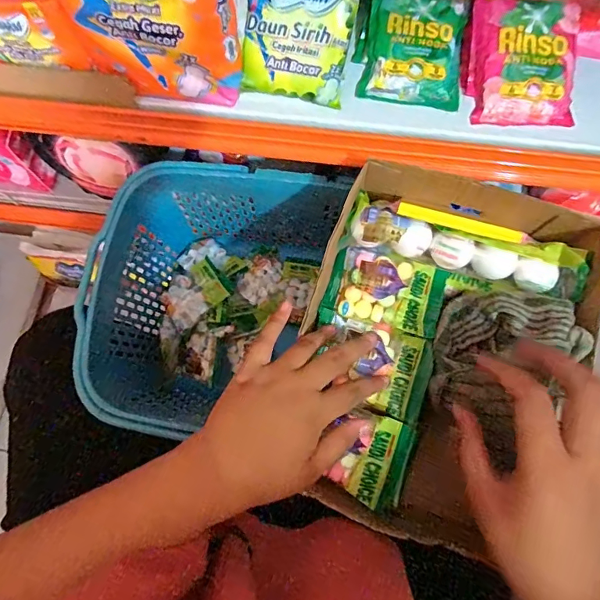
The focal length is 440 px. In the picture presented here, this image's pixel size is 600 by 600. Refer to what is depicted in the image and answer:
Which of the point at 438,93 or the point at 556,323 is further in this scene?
the point at 438,93

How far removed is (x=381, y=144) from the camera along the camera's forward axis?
0.426 metres

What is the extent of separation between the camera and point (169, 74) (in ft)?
1.269

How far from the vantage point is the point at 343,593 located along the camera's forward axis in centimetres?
34.9

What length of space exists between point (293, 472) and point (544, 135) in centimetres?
37.0

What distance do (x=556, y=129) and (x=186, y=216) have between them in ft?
1.447

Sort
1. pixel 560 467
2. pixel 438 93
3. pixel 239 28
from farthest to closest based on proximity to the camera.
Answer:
pixel 438 93, pixel 239 28, pixel 560 467

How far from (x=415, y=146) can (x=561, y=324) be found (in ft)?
0.668

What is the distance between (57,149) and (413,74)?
0.471 m

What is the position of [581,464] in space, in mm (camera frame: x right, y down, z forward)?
(156, 91, 259)

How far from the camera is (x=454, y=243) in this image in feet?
1.266

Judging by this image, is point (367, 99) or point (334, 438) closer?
point (334, 438)

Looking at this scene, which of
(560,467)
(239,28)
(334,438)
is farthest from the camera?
(239,28)

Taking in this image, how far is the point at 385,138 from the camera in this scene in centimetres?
42.2

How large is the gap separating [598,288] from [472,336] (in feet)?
0.335

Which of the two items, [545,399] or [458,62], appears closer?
[545,399]

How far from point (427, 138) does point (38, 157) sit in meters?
0.541

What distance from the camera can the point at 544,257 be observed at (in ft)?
1.276

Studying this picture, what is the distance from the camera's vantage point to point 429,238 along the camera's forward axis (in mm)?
402

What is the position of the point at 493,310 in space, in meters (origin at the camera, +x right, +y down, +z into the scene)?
(0.160, 0.008, 0.377)

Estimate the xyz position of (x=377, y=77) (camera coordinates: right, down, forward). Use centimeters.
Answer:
(7.3, -21.4, 41.4)

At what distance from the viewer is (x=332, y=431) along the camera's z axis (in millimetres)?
328

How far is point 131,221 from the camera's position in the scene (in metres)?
0.500
